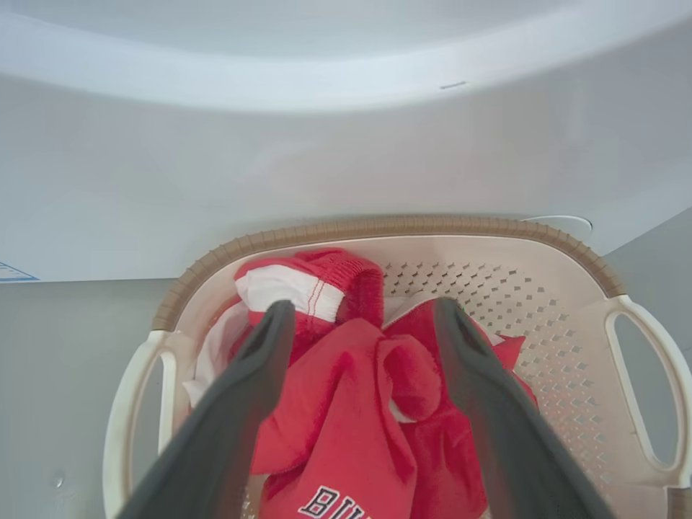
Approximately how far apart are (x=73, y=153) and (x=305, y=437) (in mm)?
177

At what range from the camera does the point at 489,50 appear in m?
0.140

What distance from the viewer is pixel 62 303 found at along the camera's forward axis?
350mm

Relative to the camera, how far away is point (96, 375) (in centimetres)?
32.9

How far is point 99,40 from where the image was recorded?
13.2cm

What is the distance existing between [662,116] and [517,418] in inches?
7.44

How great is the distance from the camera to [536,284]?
261 mm

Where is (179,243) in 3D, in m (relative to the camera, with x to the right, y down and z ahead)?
(-0.125, -0.012, 0.272)

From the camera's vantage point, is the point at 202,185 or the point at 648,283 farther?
the point at 648,283

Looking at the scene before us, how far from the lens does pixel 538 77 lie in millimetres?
140

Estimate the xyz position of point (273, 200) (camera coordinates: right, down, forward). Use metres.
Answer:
(-0.044, -0.036, 0.220)

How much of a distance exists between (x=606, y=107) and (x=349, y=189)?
5.35 inches

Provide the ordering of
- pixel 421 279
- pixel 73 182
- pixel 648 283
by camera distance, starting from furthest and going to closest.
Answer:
pixel 648 283 > pixel 421 279 > pixel 73 182

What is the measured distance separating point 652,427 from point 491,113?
1.210 ft

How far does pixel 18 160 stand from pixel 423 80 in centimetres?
19.7

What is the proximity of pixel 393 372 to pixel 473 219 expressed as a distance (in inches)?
5.04

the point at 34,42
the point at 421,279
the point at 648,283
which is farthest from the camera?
the point at 648,283

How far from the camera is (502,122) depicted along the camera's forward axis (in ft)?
0.536

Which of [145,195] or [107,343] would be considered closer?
[145,195]

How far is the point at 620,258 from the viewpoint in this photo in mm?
399

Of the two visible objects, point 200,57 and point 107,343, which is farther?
point 107,343

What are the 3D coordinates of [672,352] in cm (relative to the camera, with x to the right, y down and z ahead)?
(18.8, 5.4, 19.0)

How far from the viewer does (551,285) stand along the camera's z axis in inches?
10.01
